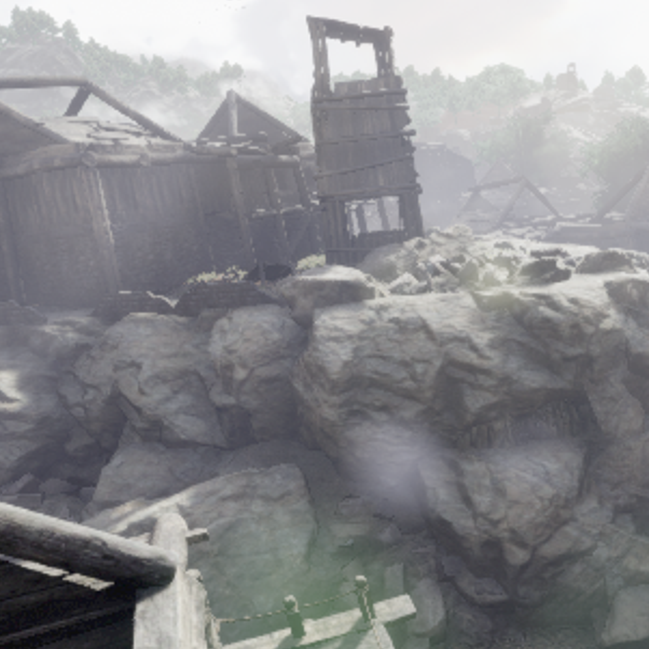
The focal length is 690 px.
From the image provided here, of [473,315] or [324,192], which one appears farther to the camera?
[324,192]

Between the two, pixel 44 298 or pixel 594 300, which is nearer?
pixel 594 300

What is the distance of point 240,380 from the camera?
61.5ft

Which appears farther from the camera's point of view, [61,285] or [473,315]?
[61,285]

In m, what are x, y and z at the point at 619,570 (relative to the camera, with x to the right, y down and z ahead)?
(6.29, 5.25, 13.60)

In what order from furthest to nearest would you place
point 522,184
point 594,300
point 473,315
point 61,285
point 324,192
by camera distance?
1. point 522,184
2. point 61,285
3. point 324,192
4. point 473,315
5. point 594,300

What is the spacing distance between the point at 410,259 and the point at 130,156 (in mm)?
12087

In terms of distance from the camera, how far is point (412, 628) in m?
13.8

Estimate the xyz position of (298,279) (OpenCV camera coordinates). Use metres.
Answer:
(-0.57, -1.23, 19.82)

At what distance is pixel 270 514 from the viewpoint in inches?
632

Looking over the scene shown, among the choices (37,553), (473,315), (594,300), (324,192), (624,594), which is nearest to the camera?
(37,553)

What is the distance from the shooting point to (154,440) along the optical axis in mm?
20788

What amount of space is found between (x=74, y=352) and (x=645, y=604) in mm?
18887

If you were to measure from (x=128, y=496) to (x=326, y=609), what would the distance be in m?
6.67

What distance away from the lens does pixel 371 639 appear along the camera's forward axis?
1062 centimetres

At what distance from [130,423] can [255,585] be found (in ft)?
27.1

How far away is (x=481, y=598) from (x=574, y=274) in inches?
370

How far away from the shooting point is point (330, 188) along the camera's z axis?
2631cm

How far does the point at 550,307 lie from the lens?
53.0 feet

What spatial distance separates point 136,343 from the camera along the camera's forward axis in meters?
22.7

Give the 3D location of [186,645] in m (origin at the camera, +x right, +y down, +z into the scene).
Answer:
(-1.22, 2.97, 6.56)

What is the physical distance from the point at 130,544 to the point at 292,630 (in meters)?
4.65

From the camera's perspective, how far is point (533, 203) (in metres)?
65.4
